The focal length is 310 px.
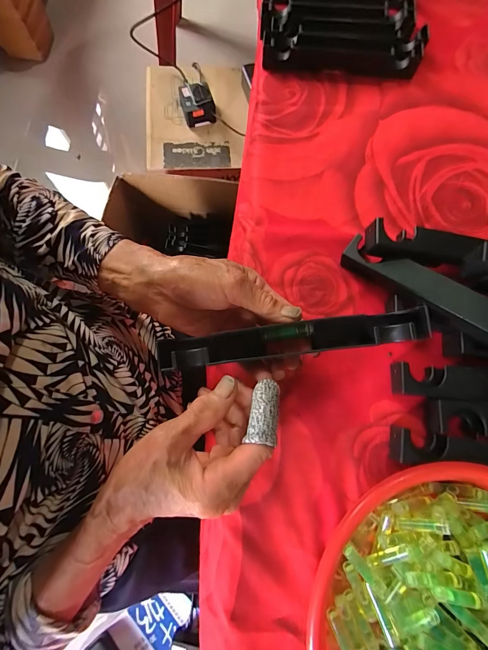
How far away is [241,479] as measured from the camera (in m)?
0.19

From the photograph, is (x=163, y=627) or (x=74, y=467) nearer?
(x=74, y=467)

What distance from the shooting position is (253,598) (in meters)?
0.26

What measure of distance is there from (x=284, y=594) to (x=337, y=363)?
20.3 centimetres

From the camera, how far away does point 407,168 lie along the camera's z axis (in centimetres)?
38.3

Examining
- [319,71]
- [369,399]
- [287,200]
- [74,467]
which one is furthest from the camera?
[319,71]

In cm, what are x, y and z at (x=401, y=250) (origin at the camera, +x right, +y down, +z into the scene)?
(15.5, -7.4, 30.9)

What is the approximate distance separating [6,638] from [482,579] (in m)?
0.36

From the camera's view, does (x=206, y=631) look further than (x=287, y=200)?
No

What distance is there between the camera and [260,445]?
19.8 centimetres

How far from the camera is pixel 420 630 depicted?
0.765 feet

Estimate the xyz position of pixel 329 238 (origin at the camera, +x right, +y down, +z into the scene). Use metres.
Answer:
(0.096, -0.098, 0.355)

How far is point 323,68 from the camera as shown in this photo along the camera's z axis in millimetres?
417

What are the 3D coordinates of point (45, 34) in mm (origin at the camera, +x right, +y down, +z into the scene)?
(-644, -942, 1020)

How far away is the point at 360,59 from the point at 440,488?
1.671 ft

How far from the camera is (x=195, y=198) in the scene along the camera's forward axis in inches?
25.74

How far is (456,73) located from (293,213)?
31.4 cm

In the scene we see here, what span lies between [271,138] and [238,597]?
19.11 inches

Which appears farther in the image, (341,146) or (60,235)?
(341,146)

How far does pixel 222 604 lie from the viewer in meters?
0.27

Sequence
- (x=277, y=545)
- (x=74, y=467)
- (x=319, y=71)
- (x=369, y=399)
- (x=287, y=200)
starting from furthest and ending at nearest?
1. (x=319, y=71)
2. (x=287, y=200)
3. (x=369, y=399)
4. (x=277, y=545)
5. (x=74, y=467)

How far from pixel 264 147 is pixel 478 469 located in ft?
1.34

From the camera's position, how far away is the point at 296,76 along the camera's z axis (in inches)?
16.58
